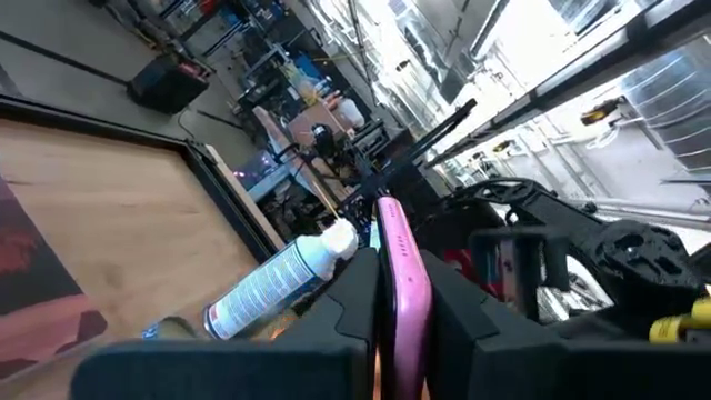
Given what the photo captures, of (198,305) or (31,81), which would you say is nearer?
(198,305)

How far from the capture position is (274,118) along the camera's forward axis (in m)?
2.271

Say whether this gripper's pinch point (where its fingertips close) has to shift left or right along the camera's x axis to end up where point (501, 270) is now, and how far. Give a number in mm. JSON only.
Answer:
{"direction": "right", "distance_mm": 76}

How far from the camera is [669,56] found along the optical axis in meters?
2.035

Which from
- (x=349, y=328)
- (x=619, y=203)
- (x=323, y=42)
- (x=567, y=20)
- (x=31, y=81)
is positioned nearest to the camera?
(x=349, y=328)

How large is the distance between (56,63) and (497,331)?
2608 mm

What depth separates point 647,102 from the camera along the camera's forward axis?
7.429ft

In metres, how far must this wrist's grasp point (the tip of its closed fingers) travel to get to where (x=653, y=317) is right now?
0.245

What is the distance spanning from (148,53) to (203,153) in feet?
10.658

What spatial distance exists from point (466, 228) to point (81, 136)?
1.765 ft

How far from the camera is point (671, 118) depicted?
7.119 feet

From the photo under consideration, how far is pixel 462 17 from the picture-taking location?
411.5cm

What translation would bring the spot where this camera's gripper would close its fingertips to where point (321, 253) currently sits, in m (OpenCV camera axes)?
(-0.053, 0.041, 0.314)

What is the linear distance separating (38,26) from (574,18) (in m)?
3.298

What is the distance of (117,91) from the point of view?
2299mm

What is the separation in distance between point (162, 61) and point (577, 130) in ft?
12.357

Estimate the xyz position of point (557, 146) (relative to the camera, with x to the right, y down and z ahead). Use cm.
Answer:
(225.2, -64.0, 404.1)

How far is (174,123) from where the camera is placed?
275.0 centimetres

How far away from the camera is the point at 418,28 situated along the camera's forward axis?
16.009 ft

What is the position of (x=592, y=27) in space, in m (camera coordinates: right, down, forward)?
(1.526, -1.141, 2.312)

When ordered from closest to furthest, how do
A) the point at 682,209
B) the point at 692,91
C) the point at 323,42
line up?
the point at 692,91 → the point at 682,209 → the point at 323,42

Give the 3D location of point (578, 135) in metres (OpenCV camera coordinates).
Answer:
(2.250, -0.692, 3.645)

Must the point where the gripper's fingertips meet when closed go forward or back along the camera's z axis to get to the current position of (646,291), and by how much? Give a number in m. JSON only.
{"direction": "forward", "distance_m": 0.135}

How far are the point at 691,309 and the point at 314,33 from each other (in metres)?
5.133

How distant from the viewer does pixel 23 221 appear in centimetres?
31.5

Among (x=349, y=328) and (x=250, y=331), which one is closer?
(x=349, y=328)
